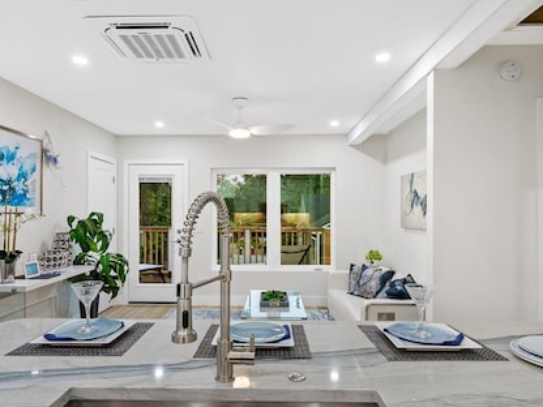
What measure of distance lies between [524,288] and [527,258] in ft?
0.70

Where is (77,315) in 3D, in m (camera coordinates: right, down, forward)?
(-1.93, 1.11, 4.02)

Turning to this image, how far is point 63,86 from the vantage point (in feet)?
12.4

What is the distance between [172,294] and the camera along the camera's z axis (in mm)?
5816

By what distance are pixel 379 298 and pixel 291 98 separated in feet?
6.84

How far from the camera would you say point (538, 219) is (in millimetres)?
2893

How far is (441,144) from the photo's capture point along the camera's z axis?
2.97m

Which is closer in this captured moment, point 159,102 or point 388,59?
point 388,59

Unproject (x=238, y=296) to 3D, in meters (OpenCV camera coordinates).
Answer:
(-0.48, 1.34, 5.86)

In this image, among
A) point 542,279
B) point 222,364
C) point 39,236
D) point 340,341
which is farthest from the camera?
point 39,236

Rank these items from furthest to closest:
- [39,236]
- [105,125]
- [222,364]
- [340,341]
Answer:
1. [105,125]
2. [39,236]
3. [340,341]
4. [222,364]

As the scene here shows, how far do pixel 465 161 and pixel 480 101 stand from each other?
43cm

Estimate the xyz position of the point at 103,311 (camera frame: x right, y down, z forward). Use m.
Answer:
(-2.23, 1.43, 5.37)

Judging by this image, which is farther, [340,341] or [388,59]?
[388,59]

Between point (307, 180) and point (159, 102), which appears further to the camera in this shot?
point (307, 180)

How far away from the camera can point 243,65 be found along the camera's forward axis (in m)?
3.29

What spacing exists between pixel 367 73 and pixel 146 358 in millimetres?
3041

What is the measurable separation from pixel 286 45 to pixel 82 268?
305cm

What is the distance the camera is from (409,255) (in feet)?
15.6

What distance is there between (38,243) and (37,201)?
42cm

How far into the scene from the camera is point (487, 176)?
2.95 meters

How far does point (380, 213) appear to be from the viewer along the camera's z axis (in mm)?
5885

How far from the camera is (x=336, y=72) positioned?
346 cm
